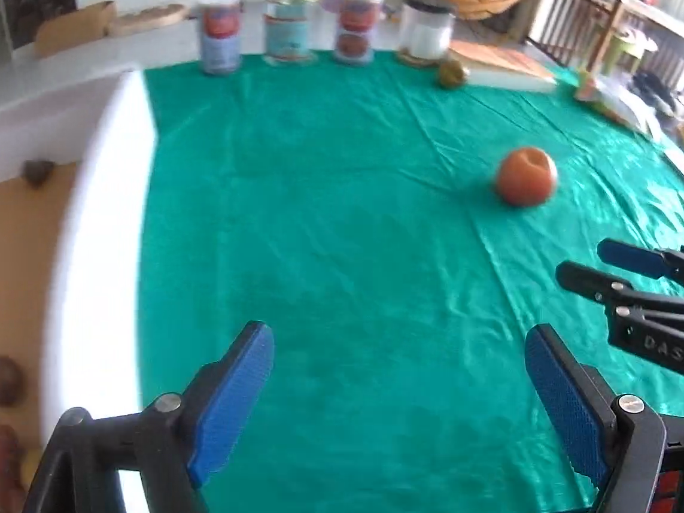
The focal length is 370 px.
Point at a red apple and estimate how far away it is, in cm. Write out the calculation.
Pixel: (526, 177)
Opposite edges: (526, 146), (526, 207)
Apparent span = 207 - 146 = 61 px
True span ≈ 6.4 cm
Depth = focal length × true span / apparent span = 370 × 6.4 / 61 = 38.8 cm
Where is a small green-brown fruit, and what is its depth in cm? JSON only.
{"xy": [453, 73], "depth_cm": 52.1}
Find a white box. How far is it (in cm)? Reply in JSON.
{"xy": [107, 219], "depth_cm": 21.1}
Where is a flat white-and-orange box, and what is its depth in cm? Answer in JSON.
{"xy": [507, 69], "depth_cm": 58.4}
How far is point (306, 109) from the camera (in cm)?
44.5
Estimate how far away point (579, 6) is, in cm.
178.3
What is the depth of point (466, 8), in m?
1.689
